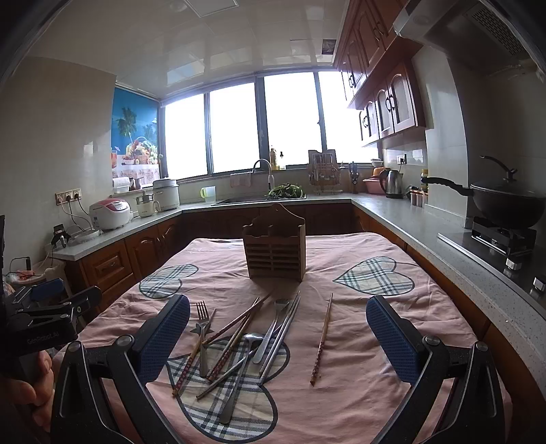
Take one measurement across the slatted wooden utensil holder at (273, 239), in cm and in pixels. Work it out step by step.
True size ≈ 18.9 cm
Edges: (274, 204), (274, 277)
Apparent size = 277 − 204 = 73 px
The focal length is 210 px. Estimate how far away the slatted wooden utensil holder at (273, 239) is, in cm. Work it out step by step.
Distance = focal length × true size / apparent size = 210 × 18.9 / 73 = 54.4 cm
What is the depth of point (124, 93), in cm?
142.5
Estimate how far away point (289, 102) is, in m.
2.051
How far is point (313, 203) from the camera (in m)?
1.563
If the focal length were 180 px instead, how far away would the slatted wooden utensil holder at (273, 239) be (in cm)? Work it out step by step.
Distance = focal length × true size / apparent size = 180 × 18.9 / 73 = 46.6 cm
